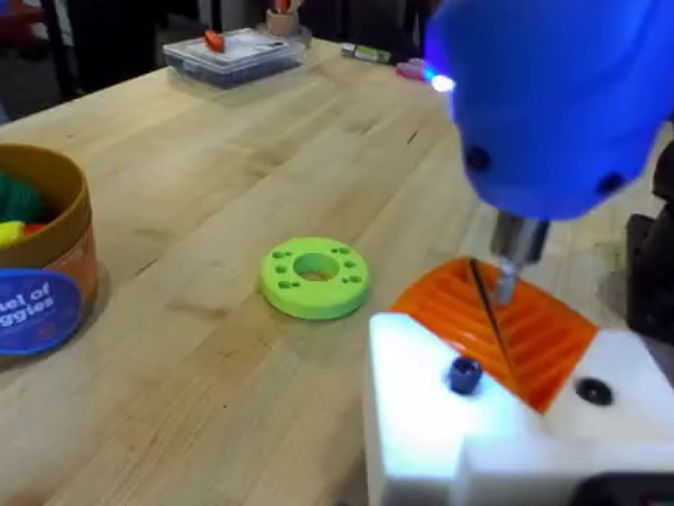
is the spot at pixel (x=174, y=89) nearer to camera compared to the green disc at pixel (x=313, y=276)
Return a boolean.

false

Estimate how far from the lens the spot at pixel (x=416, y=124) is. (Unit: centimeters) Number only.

73.3

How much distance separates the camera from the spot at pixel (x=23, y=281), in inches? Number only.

11.7

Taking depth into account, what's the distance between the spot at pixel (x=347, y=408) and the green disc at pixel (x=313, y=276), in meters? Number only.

0.131

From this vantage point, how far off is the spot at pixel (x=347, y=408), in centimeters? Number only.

33.3

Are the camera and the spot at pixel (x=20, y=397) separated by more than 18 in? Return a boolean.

false

